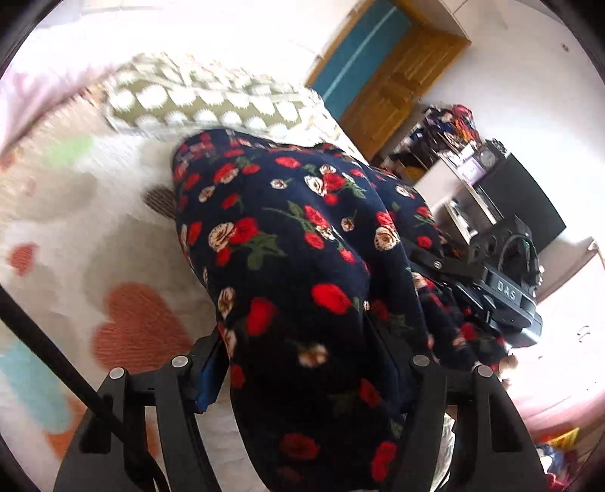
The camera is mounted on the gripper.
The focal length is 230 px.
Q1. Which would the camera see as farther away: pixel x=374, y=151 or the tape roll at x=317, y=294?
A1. not found

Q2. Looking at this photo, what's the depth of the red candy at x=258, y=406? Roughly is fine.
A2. red candy not found

Q3. Tell me how far into the scene pixel x=122, y=159 sits, measured from the camera. Roughly is fine.
A3. 24 cm

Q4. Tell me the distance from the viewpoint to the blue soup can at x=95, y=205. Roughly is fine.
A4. not in the image

Q5. What's the camera's distance to pixel x=138, y=89? Roughly is fine.
A5. 22 cm

